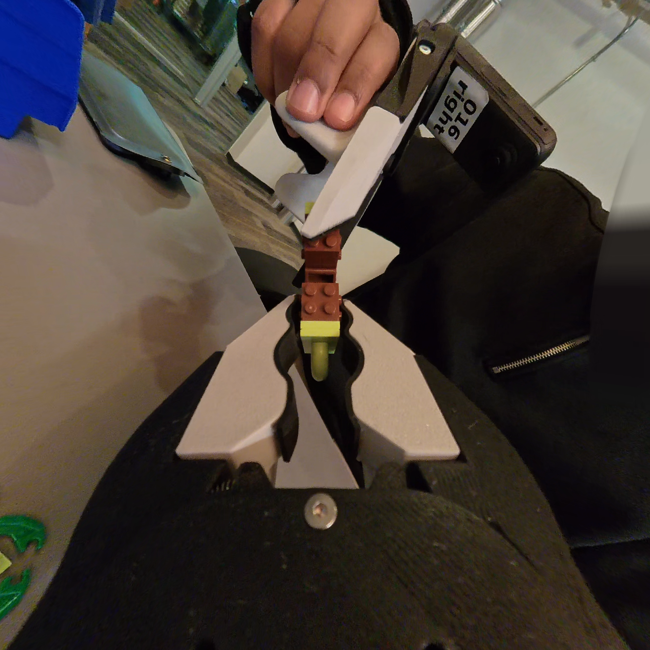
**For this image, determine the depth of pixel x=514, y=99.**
About 16.7 centimeters

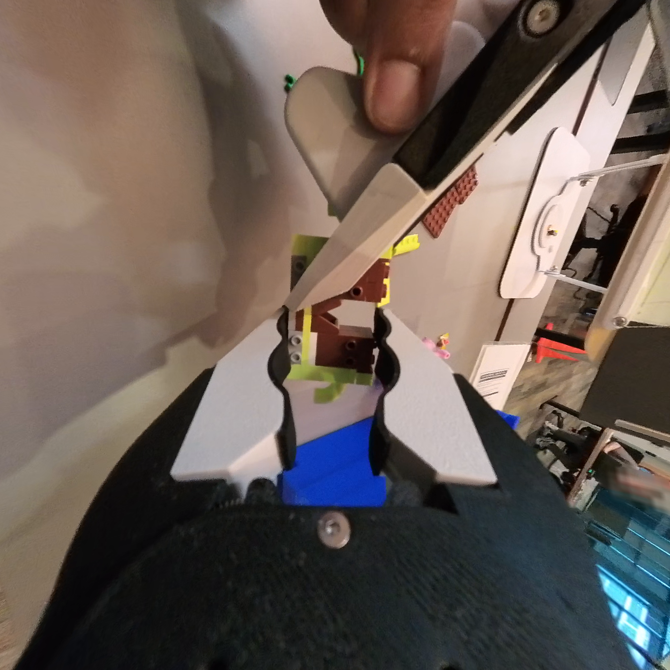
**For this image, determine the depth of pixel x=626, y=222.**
About 153.4 centimeters

